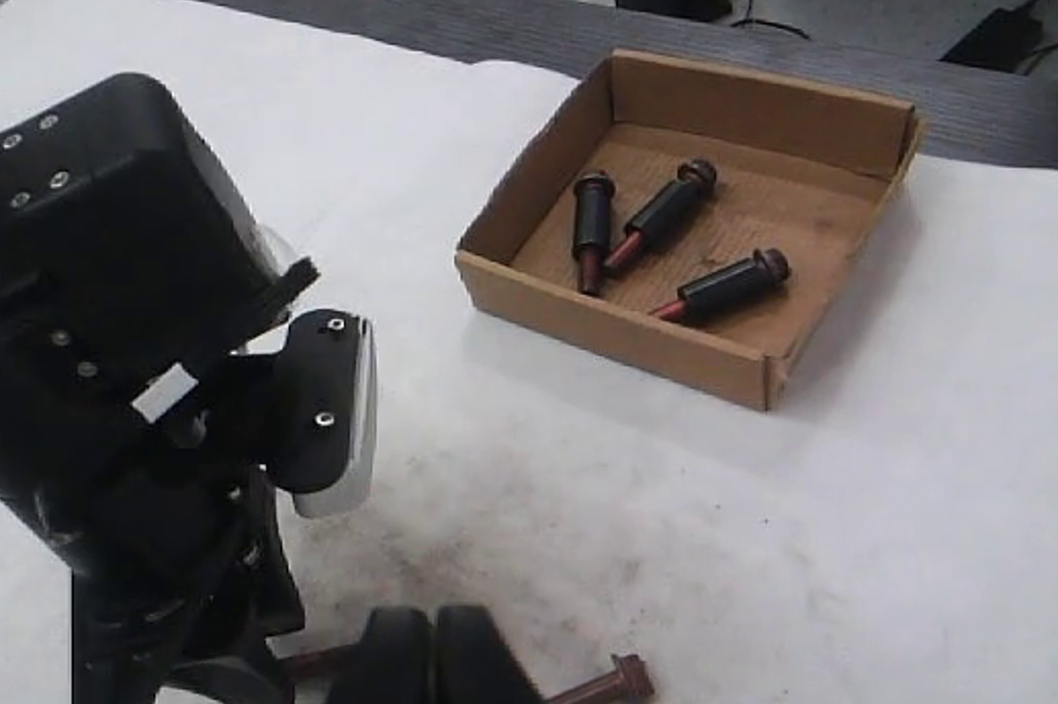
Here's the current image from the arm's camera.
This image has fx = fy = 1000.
### Before I pick it up, is the brown cardboard box at column 811, row 156 wider than 80 mm?
yes

### Estimate the camera's range to the brown cardboard box at column 811, row 156. [mm]
495

### Estimate how far from the lens the copper-coloured bolt at column 625, row 684 is. [mm]
364

